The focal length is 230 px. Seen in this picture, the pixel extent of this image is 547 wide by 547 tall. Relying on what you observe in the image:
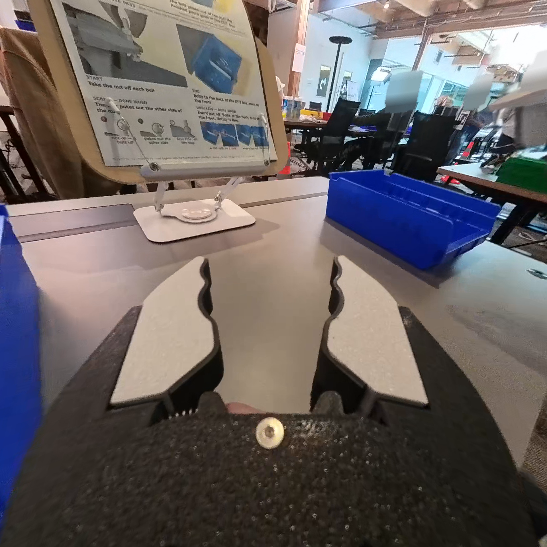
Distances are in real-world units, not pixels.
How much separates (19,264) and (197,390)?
30.0cm

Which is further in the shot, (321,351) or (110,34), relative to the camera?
(110,34)

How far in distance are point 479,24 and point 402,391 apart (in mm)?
8045

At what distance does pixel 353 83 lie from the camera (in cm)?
351.9

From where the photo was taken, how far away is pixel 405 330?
79 millimetres

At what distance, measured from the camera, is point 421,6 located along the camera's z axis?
4.995 meters

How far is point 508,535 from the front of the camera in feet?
0.130

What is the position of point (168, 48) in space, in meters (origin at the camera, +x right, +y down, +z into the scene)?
(-0.151, -0.324, 0.330)

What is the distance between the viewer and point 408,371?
0.065m

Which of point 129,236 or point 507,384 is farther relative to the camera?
point 129,236

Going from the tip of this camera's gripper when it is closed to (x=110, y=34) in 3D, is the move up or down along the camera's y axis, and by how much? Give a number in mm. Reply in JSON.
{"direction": "up", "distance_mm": 295}

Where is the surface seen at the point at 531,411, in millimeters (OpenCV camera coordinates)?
(263, 141, 233)

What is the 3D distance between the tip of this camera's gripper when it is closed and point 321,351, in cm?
8.0

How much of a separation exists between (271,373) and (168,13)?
508 millimetres

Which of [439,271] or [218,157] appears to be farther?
[439,271]

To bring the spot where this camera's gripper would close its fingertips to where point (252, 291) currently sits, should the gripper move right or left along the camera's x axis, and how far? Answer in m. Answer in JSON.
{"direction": "left", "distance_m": 0.029}

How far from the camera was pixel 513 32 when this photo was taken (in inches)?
175.87

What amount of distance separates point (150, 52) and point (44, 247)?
1.087ft

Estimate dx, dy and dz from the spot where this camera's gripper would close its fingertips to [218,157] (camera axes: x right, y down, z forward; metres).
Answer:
(-0.091, -0.183, 0.239)

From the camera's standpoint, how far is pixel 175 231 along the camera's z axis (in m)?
0.443

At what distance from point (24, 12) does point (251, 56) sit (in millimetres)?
3700

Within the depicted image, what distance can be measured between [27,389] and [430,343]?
0.265 m

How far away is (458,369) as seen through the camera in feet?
0.218

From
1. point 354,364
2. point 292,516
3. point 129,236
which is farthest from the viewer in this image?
point 129,236

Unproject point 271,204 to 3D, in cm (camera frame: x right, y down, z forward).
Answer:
(-0.4, -18.9, 62.6)

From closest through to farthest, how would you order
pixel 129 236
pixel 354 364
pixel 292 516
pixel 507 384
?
1. pixel 292 516
2. pixel 354 364
3. pixel 507 384
4. pixel 129 236

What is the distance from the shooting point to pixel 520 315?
35.3 cm
